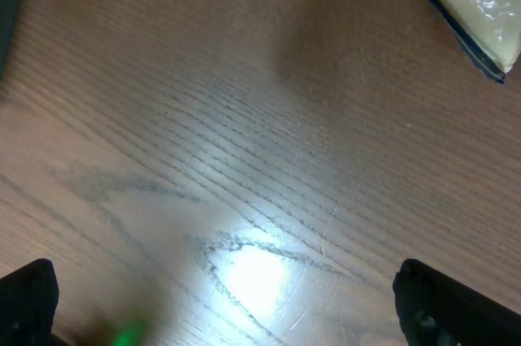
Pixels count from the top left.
[INFO] distance, fingertips to the packet seen at [497, 0]: 5.7 inches
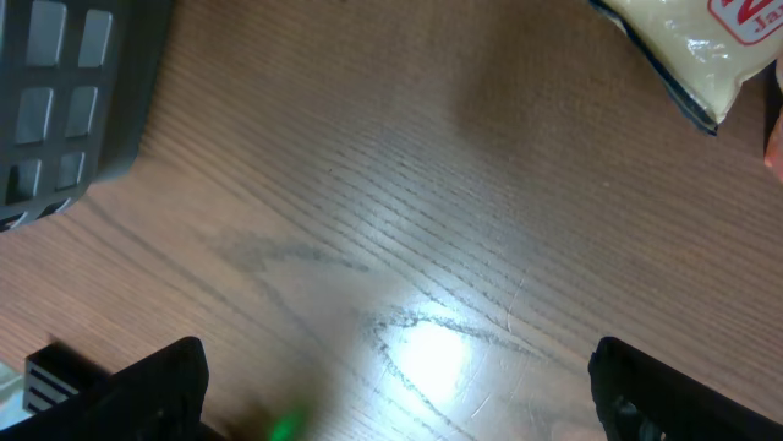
[INFO] distance, fingertips to the packet seen at [707, 42]: 5.7 inches
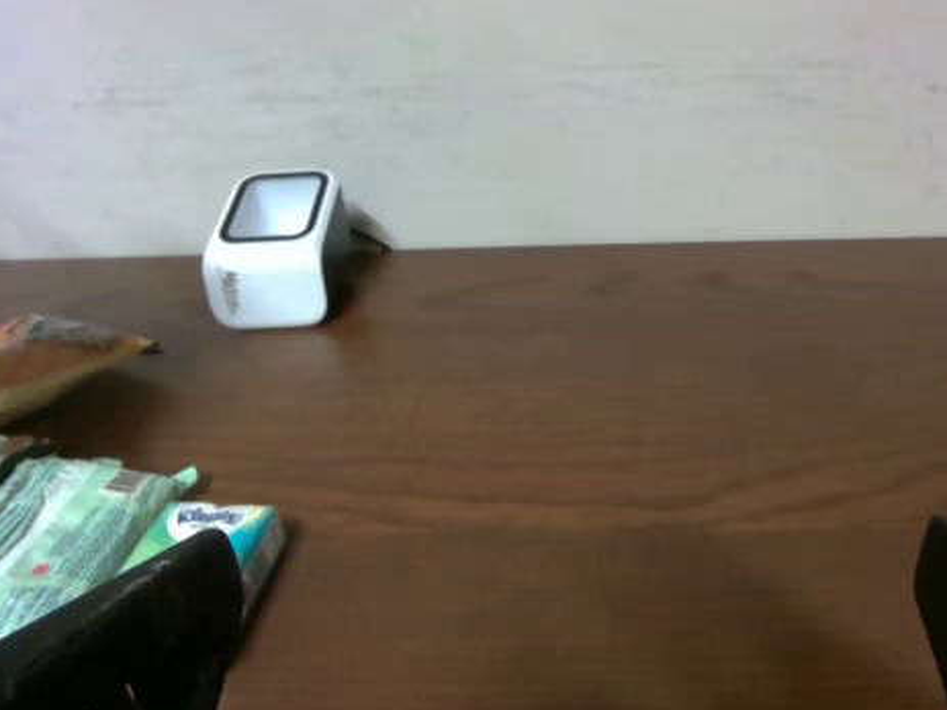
[INFO] distance, fingertips to the packet seen at [3, 377]: 16.8 inches
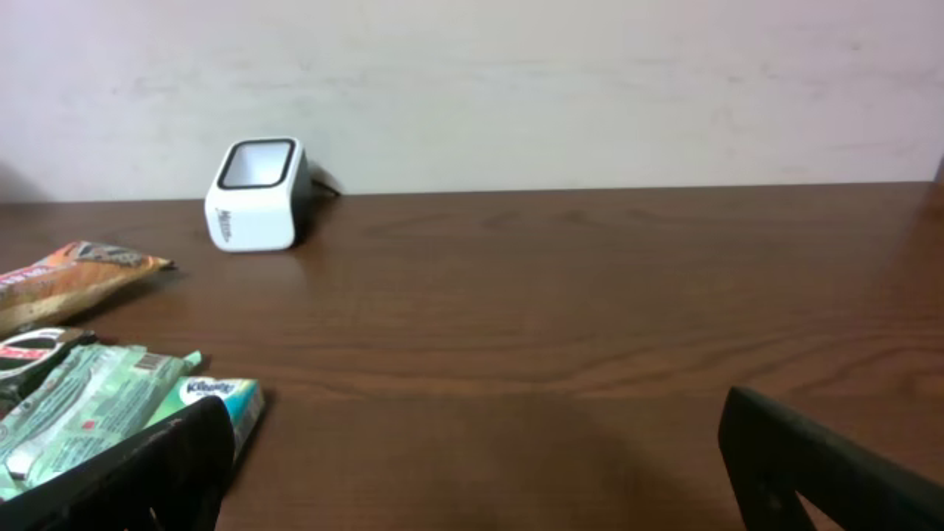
[INFO] distance, fingertips to the packet seen at [53, 288]: 16.9 inches
